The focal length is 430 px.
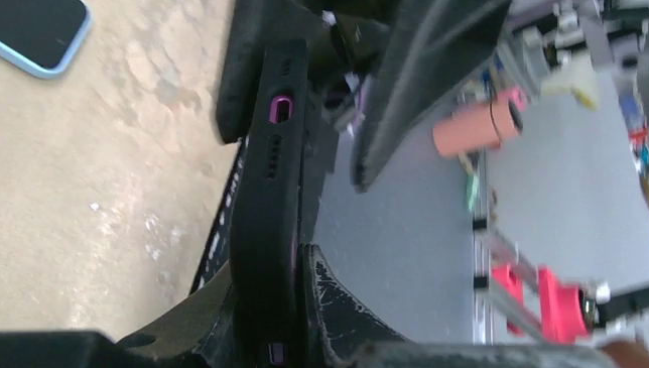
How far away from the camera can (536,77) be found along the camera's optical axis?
4.411 feet

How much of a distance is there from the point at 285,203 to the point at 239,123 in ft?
0.16

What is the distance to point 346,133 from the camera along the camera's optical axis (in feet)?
1.86

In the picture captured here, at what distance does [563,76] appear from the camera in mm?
2269

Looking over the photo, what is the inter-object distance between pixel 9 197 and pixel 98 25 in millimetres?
156

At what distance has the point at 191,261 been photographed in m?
0.35

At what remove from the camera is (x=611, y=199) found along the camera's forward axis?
2.25 m

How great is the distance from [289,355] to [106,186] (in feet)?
0.89

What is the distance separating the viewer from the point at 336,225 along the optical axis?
502 mm

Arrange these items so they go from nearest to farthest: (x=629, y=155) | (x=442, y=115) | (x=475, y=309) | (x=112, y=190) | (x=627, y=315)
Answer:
(x=112, y=190)
(x=475, y=309)
(x=442, y=115)
(x=627, y=315)
(x=629, y=155)

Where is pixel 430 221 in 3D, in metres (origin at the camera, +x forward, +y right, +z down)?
(0.693, 0.167, 0.059)

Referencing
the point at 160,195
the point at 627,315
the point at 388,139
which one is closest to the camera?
the point at 388,139

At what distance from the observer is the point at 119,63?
0.34 m

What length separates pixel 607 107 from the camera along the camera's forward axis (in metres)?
2.56

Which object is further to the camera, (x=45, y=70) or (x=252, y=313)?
(x=45, y=70)

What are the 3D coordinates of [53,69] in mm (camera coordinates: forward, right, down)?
(289, -188, -80)

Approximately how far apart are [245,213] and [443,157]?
749mm

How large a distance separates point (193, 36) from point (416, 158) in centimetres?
41.5

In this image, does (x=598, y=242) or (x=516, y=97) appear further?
(x=598, y=242)

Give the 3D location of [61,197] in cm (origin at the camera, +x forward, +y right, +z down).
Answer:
(28.7, -18.0, 0.9)

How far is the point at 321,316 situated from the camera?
84mm

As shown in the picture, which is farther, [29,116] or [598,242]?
[598,242]

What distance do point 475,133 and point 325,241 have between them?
39.0 cm
